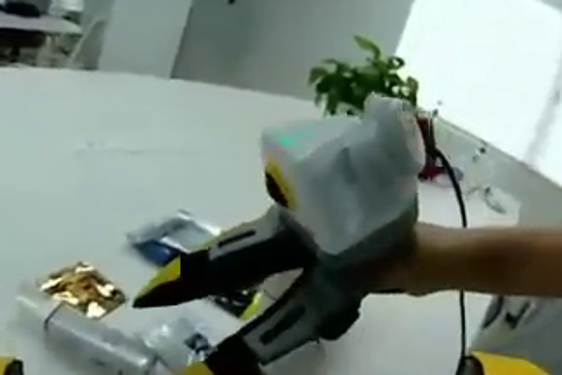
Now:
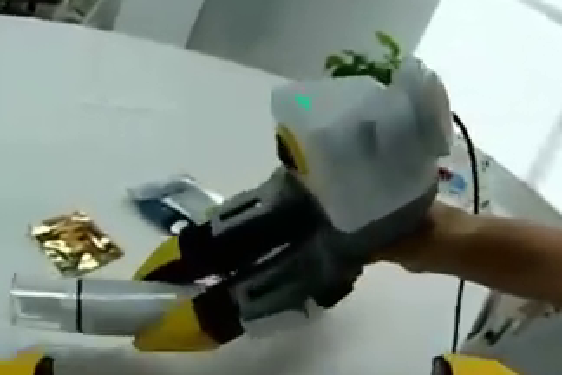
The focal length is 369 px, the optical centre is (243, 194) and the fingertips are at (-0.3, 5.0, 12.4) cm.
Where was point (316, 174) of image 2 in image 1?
[303, 204]
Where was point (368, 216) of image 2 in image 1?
[355, 237]
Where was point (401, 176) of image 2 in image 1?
[380, 198]
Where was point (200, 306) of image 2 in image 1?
[216, 363]
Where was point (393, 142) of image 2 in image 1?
[369, 167]
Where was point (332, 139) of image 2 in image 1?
[314, 171]
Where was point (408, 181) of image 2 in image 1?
[388, 202]
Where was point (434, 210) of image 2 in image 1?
[417, 230]
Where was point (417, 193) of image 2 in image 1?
[398, 212]
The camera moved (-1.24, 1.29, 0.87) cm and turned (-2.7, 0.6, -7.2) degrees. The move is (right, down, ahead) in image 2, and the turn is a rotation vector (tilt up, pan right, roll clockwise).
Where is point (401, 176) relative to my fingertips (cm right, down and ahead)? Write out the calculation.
Same point in image 1: (380, 198)
Lens distortion: too large to triangulate
Depth by eye ≈ 14.5 cm
Right of the camera ≈ 6.7 cm
Down from the camera ≈ -0.8 cm
From the fingertips = (right, down, depth) − fingertips = (6.7, -0.8, 14.5) − (-0.3, 5.0, 12.4) = (7.0, -5.8, 2.1) cm
Between the fingers? no
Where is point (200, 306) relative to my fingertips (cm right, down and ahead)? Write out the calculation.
Same point in image 1: (216, 363)
Lens distortion: too large to triangulate
Depth by eye ≈ 18.3 cm
Right of the camera ≈ -2.2 cm
Down from the camera ≈ 5.7 cm
From the fingertips = (right, down, depth) − fingertips = (-2.2, 5.7, 18.3) − (-0.3, 5.0, 12.4) = (-1.9, 0.7, 5.9) cm
Between the fingers? no
